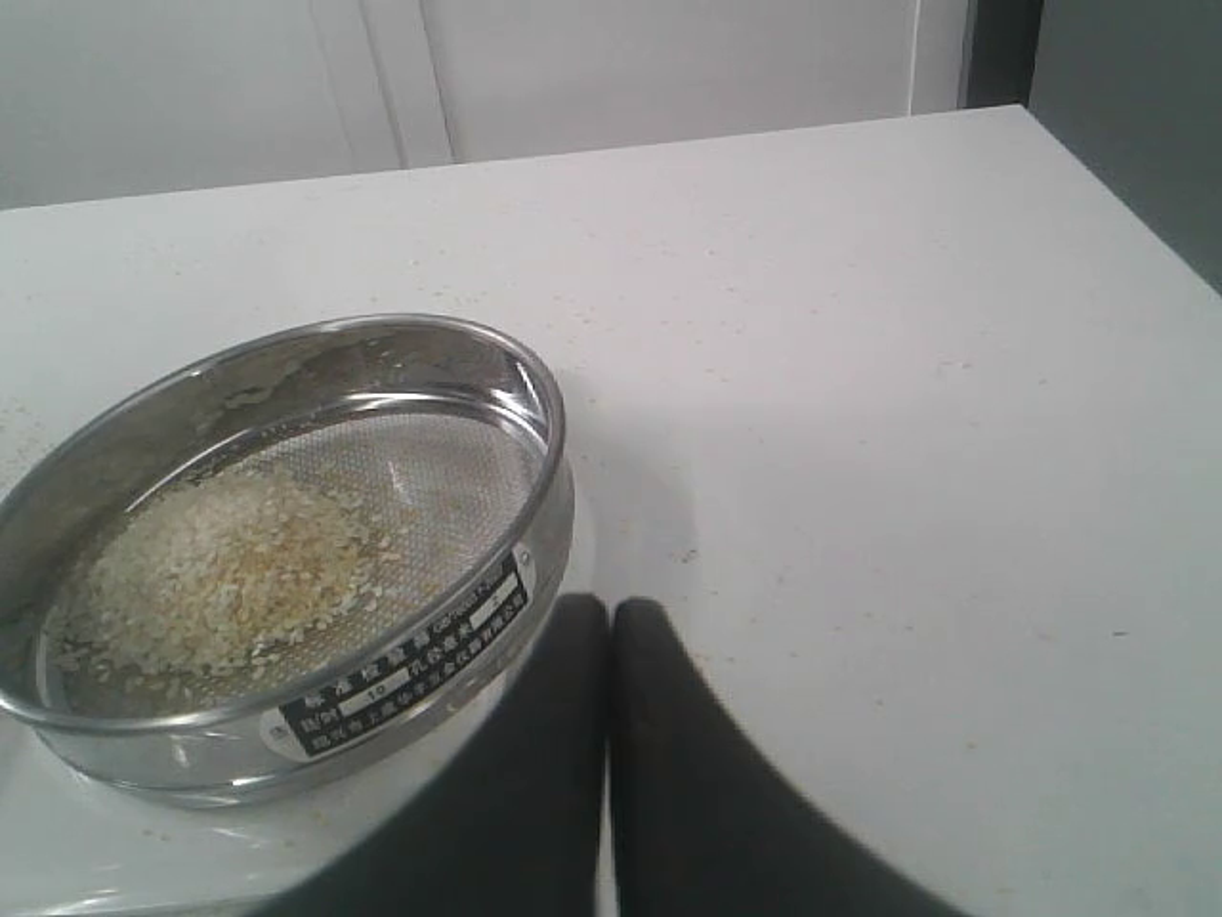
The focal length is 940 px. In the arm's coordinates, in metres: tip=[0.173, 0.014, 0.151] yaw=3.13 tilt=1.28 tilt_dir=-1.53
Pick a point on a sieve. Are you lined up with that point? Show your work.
Sieve: at (413, 421)
Spot straight below the gripper: below the image
Offset right in the image ≈ -0.111 m
Offset up in the image ≈ 0.265 m
Image right, in the arm's axes = (cos(yaw), sin(yaw)) = (cos(3.13), sin(3.13)) = (-1.000, 0.012)
Image up, in the arm's axes = (-sin(yaw), cos(yaw)) = (-0.012, -1.000)
Move = offset right × image right + offset up × image up = -0.111 × (-1.000, 0.012) + 0.265 × (-0.012, -1.000) = (0.108, -0.266) m
Goal = tip + move = (0.173, 0.014) + (0.108, -0.266) = (0.281, -0.252) m
Length of the move = √(0.108² + (-0.266)²) = 0.287 m
Lined up (within 0.02 m)? 0.287 ≥ 0.02, so no
